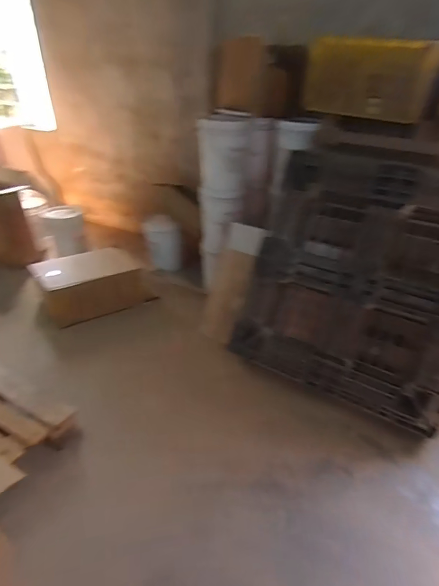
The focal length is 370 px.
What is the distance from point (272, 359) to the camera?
1825 millimetres

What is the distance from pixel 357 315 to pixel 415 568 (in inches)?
41.93

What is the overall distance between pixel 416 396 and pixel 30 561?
62.82 inches

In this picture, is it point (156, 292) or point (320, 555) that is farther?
point (156, 292)

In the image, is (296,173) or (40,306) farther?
(40,306)

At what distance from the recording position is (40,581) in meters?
1.01

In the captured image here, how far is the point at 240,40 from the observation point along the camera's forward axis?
7.601 feet

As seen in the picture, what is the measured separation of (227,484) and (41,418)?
32.48 inches

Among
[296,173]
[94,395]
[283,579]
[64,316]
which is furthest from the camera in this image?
[64,316]

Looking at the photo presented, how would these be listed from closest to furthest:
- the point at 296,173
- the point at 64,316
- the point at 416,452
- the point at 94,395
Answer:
the point at 416,452, the point at 94,395, the point at 296,173, the point at 64,316

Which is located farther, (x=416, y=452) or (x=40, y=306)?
(x=40, y=306)

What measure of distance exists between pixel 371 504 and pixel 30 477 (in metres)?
1.30

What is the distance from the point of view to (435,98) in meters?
1.94

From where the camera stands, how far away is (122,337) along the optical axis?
216.7 centimetres

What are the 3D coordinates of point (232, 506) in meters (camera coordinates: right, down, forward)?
(0.049, 0.822, 1.328)

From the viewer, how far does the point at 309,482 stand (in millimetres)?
1374

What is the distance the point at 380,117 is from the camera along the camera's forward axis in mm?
1996

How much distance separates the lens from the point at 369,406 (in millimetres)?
1627

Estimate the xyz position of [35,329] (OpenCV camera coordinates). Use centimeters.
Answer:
(-109.6, 24.2, 227.2)

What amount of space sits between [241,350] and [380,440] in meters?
0.77

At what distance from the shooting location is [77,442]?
1.55 m

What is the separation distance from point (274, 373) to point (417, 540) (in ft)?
2.92

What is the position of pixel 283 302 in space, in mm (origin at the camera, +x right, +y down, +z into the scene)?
(339, 63, 1959)
